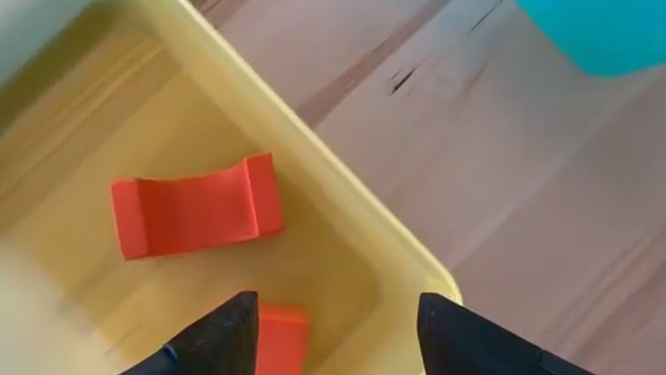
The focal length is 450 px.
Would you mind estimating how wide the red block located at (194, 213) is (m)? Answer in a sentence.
A grasp on the red block located at (194, 213) requires a jaw opening of about 0.027 metres.
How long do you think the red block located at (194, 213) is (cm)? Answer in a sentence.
The longest measurement of the red block located at (194, 213) is around 6.0 centimetres.
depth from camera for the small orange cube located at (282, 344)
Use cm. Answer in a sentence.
The estimated depth of the small orange cube located at (282, 344) from the camera is 16.2 centimetres.
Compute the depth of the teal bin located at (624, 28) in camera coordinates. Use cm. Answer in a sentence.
From where the picture was taken, the teal bin located at (624, 28) is about 16.2 centimetres away.
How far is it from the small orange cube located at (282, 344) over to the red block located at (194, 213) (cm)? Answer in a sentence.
Measured point to point, the small orange cube located at (282, 344) and the red block located at (194, 213) are 5.9 centimetres apart.
